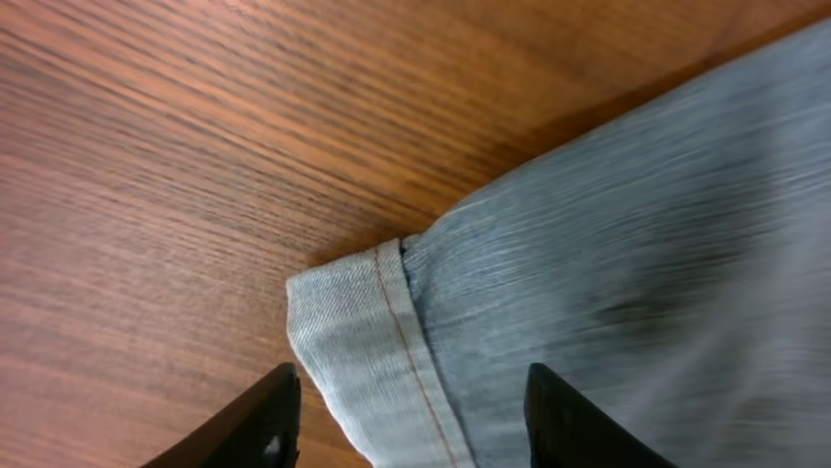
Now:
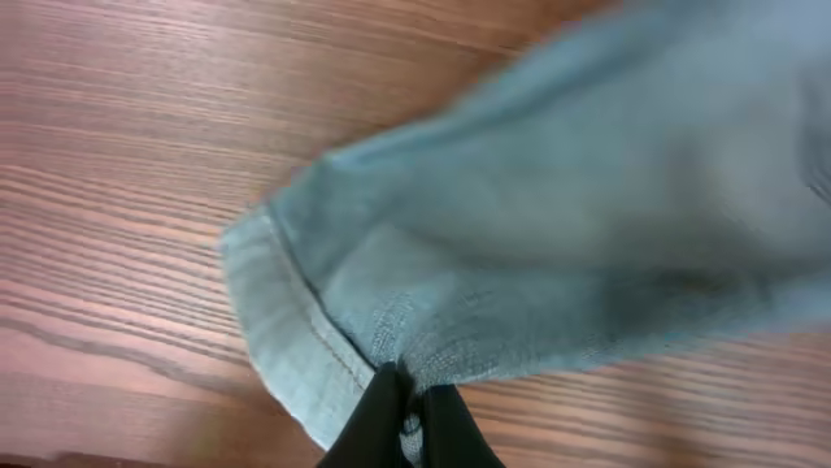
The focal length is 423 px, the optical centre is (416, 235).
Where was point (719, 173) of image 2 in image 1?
out of view
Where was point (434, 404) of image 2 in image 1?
on the gripper
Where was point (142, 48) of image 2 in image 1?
[173, 262]
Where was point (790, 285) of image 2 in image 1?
out of view
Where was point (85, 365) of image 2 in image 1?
out of view
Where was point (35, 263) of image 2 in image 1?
out of view
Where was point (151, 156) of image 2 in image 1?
[157, 421]
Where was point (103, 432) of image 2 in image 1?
out of view
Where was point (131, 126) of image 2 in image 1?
[129, 374]
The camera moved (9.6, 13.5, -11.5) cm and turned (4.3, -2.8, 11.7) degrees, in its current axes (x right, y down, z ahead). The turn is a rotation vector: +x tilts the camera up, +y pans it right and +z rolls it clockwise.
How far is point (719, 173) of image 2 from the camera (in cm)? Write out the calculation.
Match in image 1: out of view, so can't triangulate
Depth ~ 26.1 cm
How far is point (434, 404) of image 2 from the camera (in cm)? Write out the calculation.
Match in image 1: it moves with the camera, so can't triangulate
Depth ~ 7.3 cm
